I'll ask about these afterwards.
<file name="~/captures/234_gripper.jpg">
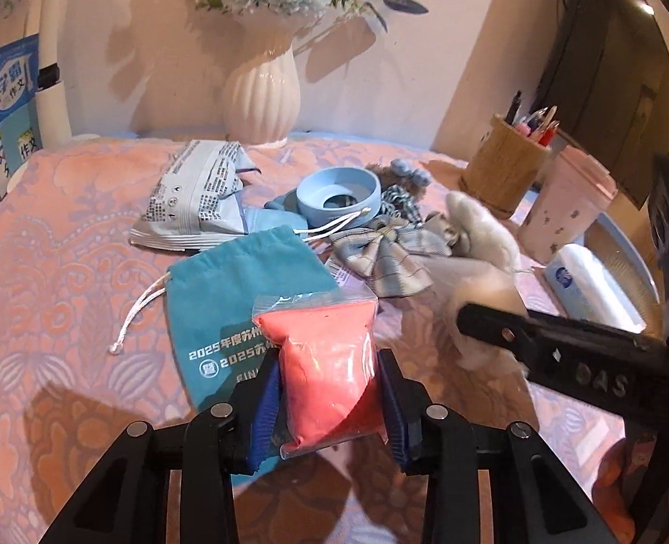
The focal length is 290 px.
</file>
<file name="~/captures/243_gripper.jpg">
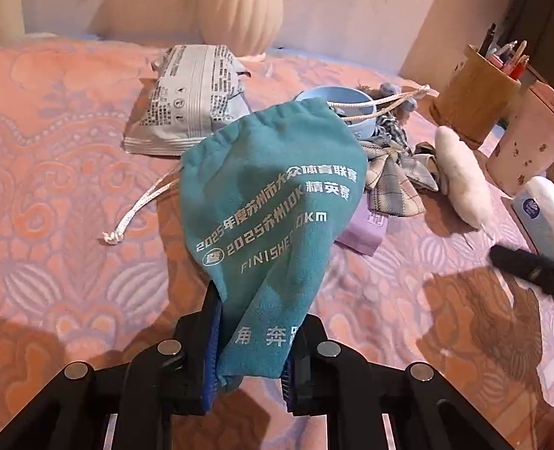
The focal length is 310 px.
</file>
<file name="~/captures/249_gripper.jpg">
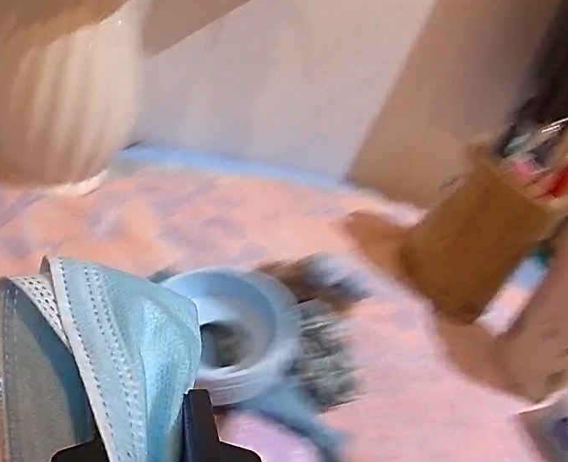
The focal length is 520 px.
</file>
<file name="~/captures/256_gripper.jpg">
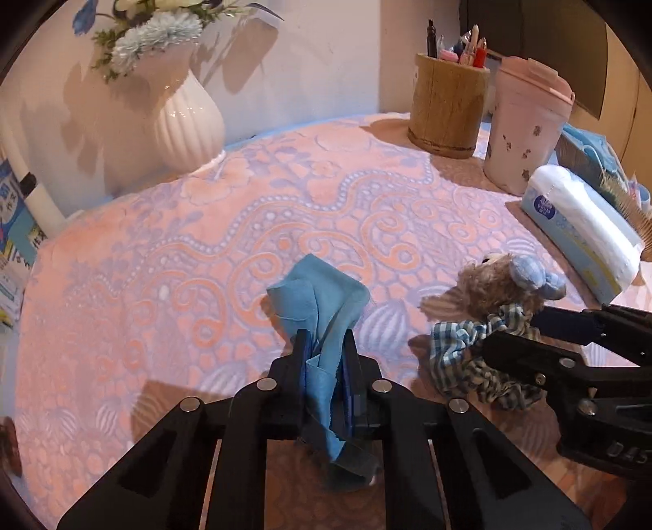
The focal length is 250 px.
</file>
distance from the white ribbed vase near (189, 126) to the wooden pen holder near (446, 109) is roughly 0.280 metres
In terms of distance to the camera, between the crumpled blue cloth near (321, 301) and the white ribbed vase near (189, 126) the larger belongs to the white ribbed vase.
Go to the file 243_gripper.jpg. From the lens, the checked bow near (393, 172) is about 0.185 metres away.
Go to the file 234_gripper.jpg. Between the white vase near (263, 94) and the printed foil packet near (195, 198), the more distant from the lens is the white vase.
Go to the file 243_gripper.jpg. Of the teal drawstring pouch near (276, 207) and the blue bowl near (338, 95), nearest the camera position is the teal drawstring pouch.
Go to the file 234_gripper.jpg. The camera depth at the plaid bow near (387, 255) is 0.174 metres.
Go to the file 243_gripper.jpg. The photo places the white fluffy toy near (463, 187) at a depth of 0.203 metres.
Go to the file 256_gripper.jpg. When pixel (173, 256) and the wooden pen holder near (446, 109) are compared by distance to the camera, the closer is pixel (173, 256).
